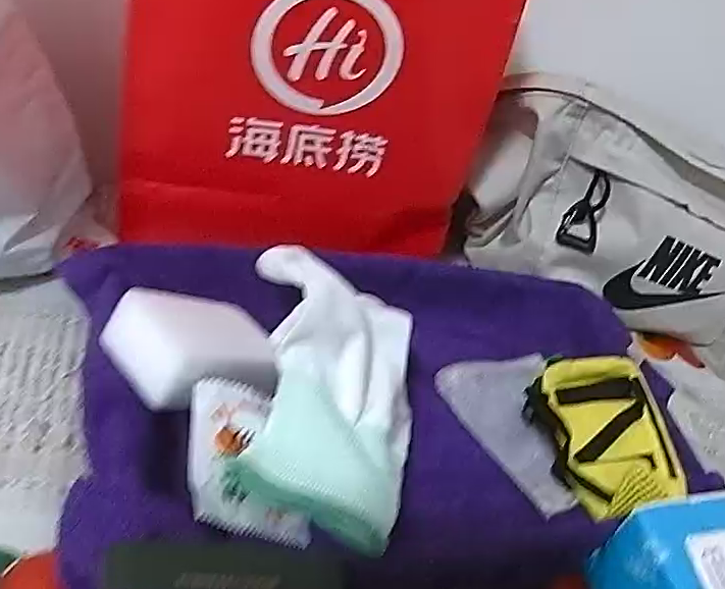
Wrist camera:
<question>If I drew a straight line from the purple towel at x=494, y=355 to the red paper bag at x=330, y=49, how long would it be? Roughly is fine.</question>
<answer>~22 cm</answer>
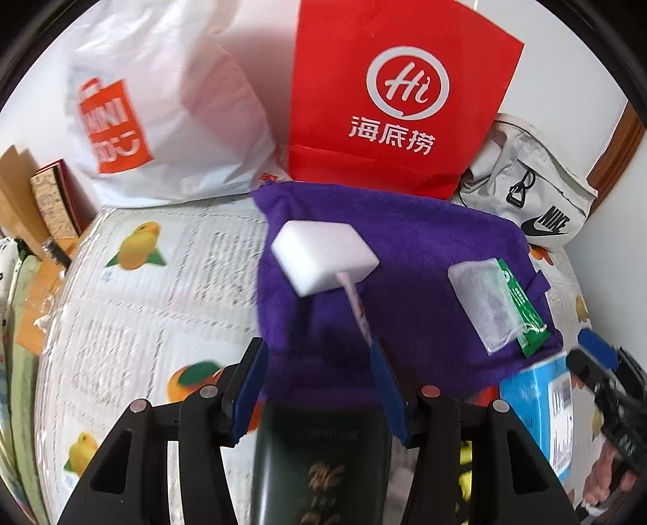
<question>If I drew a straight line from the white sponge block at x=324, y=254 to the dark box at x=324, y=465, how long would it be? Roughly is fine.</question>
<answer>~14 cm</answer>
